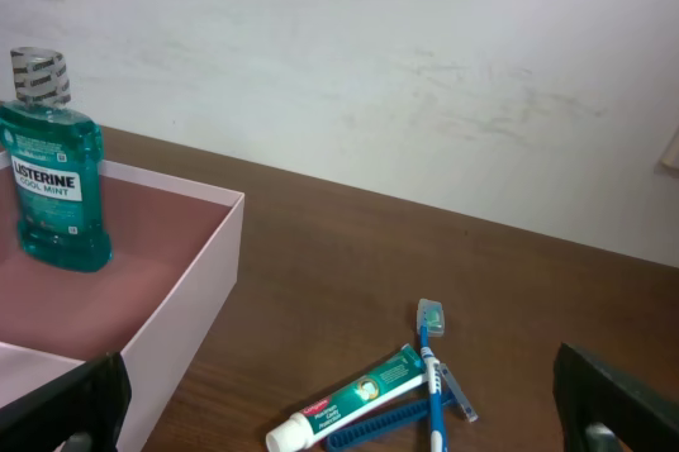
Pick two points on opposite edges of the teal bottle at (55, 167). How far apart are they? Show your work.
Actual size ≈ 17.5 cm
Endpoints: (31, 49), (76, 270)
Size in pixels = √((76 − 31)² + (270 − 49)²) = 226 px
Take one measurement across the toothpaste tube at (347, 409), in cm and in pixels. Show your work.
Actual size ≈ 2.0 cm
Endpoints: (336, 392), (354, 419)
Size in pixels = √((354 − 336)² + (419 − 392)²) = 32 px
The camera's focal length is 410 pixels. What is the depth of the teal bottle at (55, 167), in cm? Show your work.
Depth = focal length × actual size / size in pixels = 410 × 17.5 / 226 = 31.7 cm
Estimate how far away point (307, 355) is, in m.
0.327
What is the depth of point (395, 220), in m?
0.567
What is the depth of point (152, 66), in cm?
60.8
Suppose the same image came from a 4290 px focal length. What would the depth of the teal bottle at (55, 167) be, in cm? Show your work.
Depth = focal length × actual size / size in pixels = 4290 × 17.5 / 226 = 332.2 cm
